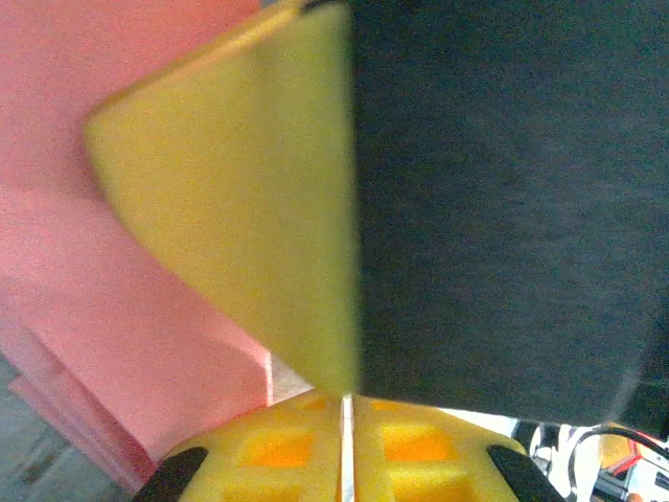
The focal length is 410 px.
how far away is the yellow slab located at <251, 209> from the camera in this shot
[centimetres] 3.5cm
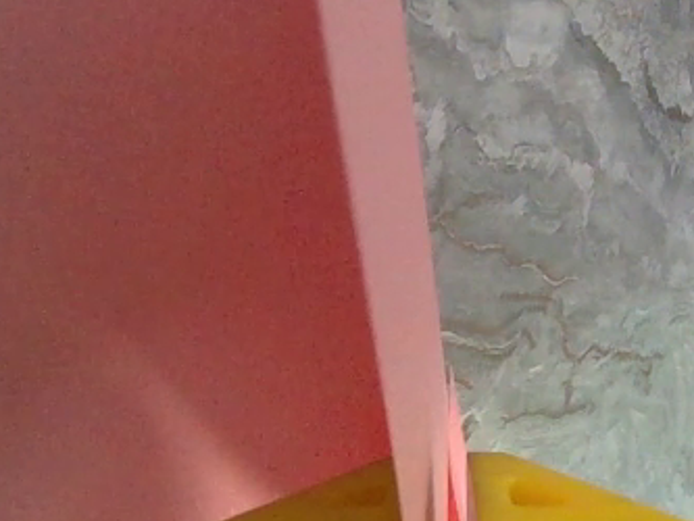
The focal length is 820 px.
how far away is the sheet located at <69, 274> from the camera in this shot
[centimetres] 10.3cm
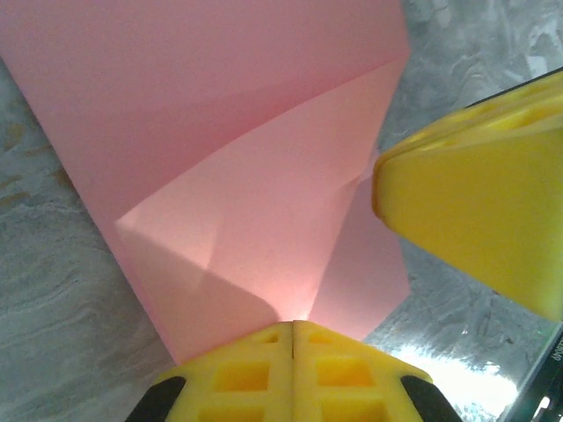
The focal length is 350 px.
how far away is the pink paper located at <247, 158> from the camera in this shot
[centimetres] 10.0cm
